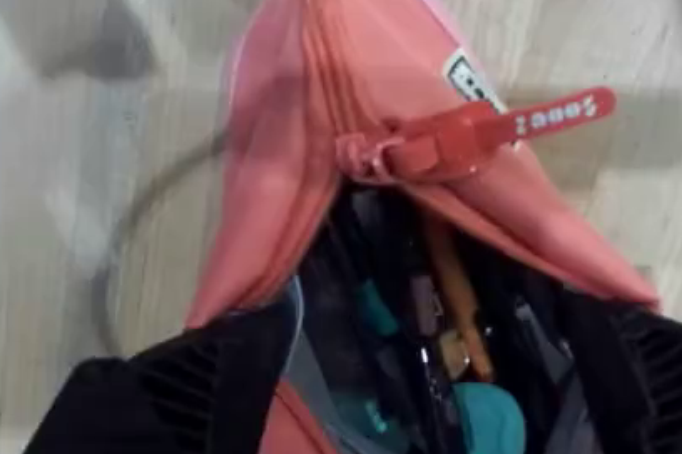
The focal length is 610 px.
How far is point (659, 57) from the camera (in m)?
0.231
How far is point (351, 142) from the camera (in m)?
0.186
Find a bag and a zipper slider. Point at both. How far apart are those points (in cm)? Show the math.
Bag: at (358, 82), depth ≈ 18.9 cm
Zipper slider: at (433, 149), depth ≈ 18.0 cm
Difference across the image ≈ 3.2 cm
Depth difference = 18.9 - 18.0 = 0.9 cm
Total distance = sqrt(difference across the image^2 + depth difference^2) = sqrt(3.2^2 + 0.9^2) = 3.3 cm
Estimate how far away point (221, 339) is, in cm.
15.2
